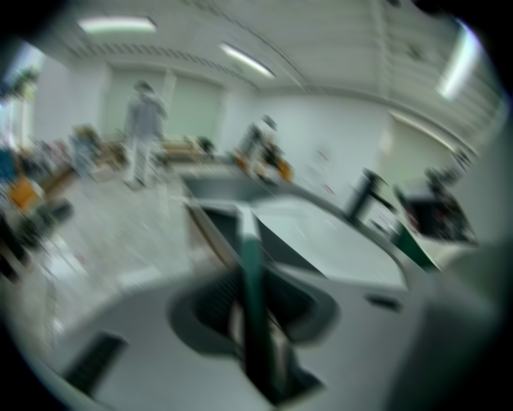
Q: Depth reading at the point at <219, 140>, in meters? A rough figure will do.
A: 3.9 metres
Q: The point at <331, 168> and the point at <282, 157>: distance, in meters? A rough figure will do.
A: 1.4 metres
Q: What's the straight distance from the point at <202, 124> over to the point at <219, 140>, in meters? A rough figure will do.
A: 0.8 metres
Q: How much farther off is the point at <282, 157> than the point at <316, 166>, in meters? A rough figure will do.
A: 0.9 metres
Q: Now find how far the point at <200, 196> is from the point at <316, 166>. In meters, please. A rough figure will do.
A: 2.9 metres
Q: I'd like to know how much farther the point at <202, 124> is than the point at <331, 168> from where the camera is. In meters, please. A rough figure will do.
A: 0.8 metres
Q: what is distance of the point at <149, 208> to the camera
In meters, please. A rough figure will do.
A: 1.2 metres
